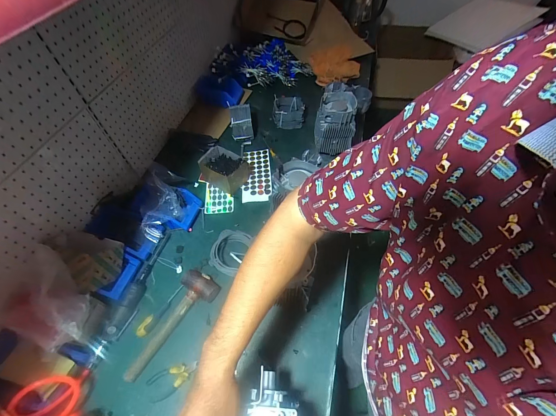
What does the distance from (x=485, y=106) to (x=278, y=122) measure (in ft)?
3.195

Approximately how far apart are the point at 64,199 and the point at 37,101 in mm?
236

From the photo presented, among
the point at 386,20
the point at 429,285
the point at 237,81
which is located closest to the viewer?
the point at 429,285

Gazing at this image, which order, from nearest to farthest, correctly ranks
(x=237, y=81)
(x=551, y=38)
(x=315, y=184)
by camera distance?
1. (x=551, y=38)
2. (x=315, y=184)
3. (x=237, y=81)

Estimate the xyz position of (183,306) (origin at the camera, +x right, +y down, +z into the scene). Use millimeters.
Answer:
(-245, 256, 676)

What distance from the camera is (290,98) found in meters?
1.160

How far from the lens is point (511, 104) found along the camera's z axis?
0.166 m

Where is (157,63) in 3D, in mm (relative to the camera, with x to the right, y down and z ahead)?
(-399, -477, 865)

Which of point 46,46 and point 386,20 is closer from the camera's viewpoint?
point 46,46

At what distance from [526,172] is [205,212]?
80.7 centimetres

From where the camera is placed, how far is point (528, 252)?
163 mm

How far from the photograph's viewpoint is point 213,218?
2.809 feet

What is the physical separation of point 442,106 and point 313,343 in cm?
62.3

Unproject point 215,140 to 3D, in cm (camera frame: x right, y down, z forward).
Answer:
(-24.7, -26.6, 103.6)

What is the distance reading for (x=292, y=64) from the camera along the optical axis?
53.29 inches

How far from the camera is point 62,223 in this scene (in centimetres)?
67.9

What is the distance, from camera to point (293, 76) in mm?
1331

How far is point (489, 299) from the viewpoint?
6.95 inches

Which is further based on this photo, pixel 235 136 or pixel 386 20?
pixel 386 20

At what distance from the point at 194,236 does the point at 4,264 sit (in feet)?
1.369

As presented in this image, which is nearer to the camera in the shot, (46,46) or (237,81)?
(46,46)

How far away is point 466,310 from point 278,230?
21.4 cm

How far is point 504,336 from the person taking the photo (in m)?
0.169
